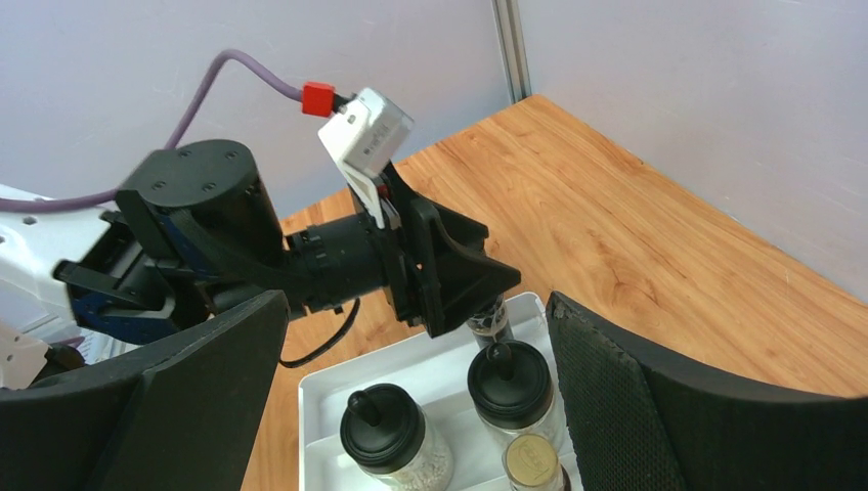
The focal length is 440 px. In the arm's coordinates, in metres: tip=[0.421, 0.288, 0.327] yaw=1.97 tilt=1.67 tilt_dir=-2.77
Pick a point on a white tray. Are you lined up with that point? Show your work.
White tray: at (423, 363)
Going straight down, the gripper lands: below the image
Offset right in the image ≈ -0.078 m
Offset up in the image ≈ 0.164 m
Image right, in the arm's axes = (cos(yaw), sin(yaw)) = (cos(1.97), sin(1.97)) = (-0.389, 0.921)
Image up, in the arm's axes = (-sin(yaw), cos(yaw)) = (-0.921, -0.389)
Move = offset right * image right + offset up * image up = -0.078 * (-0.389, 0.921) + 0.164 * (-0.921, -0.389) = (-0.121, -0.136) m
Goal = tip + move = (0.421, 0.288) + (-0.121, -0.136) = (0.300, 0.152) m
Length of the move = sqrt((-0.121)^2 + (-0.136)^2) = 0.182 m
Lined up (within 0.02 m)? 0.182 >= 0.02, so no
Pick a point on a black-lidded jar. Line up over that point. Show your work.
Black-lidded jar: at (511, 386)
Going straight down, the gripper lands: below the image
Offset right in the image ≈ 0.020 m
Offset up in the image ≈ 0.064 m
Image right, in the arm's axes = (cos(yaw), sin(yaw)) = (cos(1.97), sin(1.97)) = (-0.389, 0.921)
Image up, in the arm's axes = (-sin(yaw), cos(yaw)) = (-0.921, -0.389)
Move = offset right * image right + offset up * image up = 0.020 * (-0.389, 0.921) + 0.064 * (-0.921, -0.389) = (-0.067, -0.006) m
Goal = tip + move = (0.421, 0.288) + (-0.067, -0.006) = (0.354, 0.282) m
Length of the move = sqrt((-0.067)^2 + (-0.006)^2) = 0.067 m
Lined up before the move (within 0.02 m)? 0.067 >= 0.02, so no
